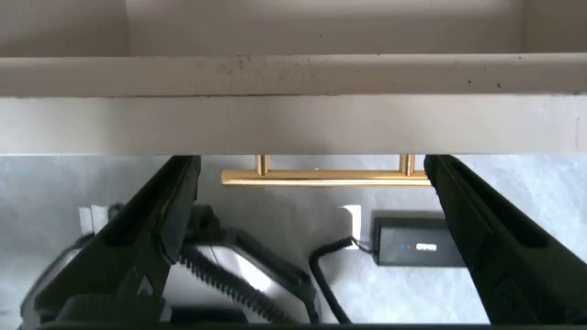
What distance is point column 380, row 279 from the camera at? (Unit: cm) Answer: 74.5 cm
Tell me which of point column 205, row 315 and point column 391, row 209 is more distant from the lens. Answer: Point column 391, row 209
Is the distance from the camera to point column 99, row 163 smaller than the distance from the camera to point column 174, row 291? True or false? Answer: False
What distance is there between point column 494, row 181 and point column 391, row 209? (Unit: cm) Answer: 23.4 cm
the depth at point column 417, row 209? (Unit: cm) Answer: 69.6 cm
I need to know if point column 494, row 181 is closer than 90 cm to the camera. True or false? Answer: True
